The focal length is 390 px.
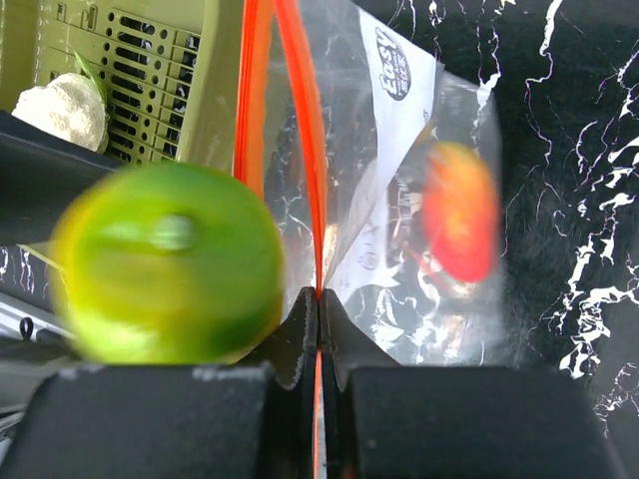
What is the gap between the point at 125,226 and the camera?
8.9cm

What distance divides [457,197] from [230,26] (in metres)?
0.228

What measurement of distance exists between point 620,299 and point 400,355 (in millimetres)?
326

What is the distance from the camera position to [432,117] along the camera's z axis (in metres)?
0.344

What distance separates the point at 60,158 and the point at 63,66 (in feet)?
1.513

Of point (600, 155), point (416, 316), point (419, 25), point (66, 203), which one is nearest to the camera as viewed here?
point (66, 203)

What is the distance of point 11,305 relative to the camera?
2.063 feet

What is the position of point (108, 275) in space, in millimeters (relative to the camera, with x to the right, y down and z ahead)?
(-47, 7, 86)

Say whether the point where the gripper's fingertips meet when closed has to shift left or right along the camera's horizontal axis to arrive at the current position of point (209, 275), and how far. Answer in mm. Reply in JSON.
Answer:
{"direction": "left", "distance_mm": 25}

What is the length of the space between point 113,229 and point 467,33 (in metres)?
0.336

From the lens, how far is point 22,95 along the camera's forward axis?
396mm

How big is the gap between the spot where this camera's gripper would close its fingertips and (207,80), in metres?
0.159

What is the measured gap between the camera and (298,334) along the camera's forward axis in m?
0.097

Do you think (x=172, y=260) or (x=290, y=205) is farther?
(x=290, y=205)

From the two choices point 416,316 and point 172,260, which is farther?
point 416,316

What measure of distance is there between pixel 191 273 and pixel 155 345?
0.057 feet

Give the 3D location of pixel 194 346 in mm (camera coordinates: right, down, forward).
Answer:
(-29, 23, 88)

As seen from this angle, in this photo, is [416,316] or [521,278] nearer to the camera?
[521,278]

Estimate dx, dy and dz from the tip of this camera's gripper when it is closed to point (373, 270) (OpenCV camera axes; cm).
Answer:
(5.2, 0.8, 24.0)

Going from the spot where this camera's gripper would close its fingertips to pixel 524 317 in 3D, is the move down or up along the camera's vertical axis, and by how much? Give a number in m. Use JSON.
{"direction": "down", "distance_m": 0.046}

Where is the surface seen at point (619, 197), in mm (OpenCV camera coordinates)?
(232, -37, 303)

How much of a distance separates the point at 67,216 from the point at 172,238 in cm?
6.5

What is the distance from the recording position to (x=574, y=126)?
12.07 inches

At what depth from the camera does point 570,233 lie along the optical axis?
0.320 m

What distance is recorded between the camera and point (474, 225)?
34.7 cm

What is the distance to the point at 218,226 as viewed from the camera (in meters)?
0.096

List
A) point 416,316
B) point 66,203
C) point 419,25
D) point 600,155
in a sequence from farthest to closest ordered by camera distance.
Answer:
1. point 416,316
2. point 419,25
3. point 600,155
4. point 66,203
